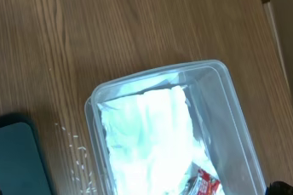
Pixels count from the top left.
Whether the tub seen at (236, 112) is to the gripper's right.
yes
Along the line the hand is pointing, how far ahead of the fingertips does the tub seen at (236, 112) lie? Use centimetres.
24.7
